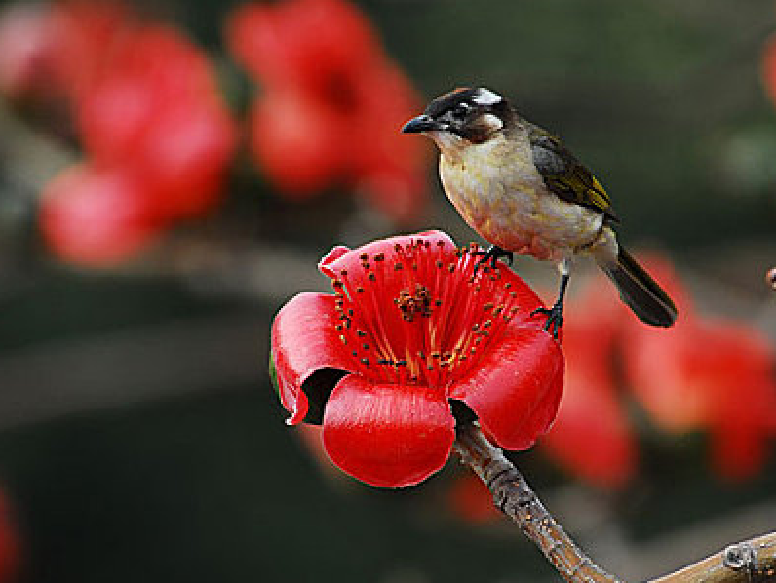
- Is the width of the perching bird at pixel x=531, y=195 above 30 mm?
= Yes
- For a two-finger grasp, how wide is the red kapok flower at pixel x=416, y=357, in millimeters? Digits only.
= 125
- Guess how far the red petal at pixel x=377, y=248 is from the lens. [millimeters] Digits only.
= 987
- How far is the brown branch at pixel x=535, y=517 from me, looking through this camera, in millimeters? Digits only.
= 888
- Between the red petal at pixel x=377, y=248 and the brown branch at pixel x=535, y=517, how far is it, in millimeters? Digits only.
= 165
